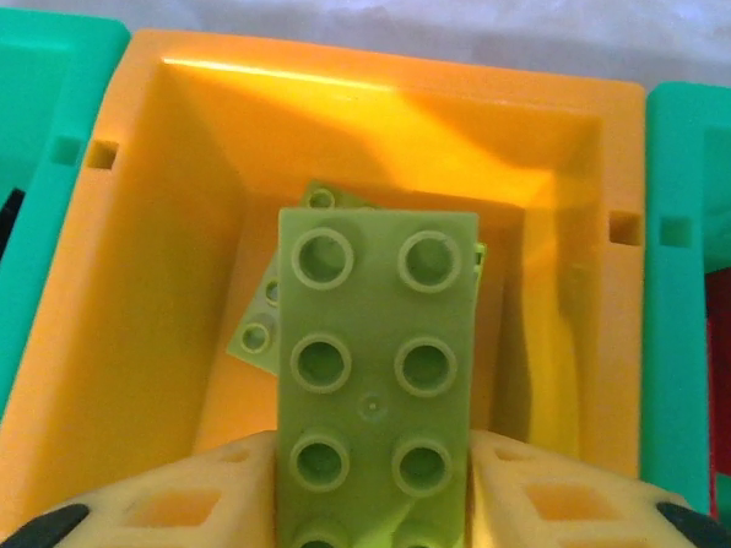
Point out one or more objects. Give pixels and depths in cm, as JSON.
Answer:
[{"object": "orange bin", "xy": [162, 218], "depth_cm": 12.2}, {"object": "lime brick", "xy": [372, 378], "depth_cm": 8.0}]

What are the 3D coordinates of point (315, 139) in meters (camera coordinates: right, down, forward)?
(-0.014, -0.037, 0.133)

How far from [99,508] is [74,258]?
0.186 ft

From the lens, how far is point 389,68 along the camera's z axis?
10.8 cm

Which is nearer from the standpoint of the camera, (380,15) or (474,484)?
(474,484)

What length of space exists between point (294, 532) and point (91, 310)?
0.200 ft

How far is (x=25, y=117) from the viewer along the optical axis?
0.490ft

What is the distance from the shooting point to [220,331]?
171 millimetres

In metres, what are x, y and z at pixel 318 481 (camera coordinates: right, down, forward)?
(-0.008, 0.034, 0.080)

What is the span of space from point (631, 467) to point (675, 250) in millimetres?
44

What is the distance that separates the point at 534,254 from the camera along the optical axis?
0.141m

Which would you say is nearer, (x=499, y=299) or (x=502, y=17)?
(x=499, y=299)

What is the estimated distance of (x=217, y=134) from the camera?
5.35 inches

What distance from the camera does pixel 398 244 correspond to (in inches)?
3.07

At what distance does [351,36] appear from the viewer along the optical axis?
0.200 metres

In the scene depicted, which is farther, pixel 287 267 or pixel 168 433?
pixel 168 433

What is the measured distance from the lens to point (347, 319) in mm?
79

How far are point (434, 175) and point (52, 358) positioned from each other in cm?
10.7
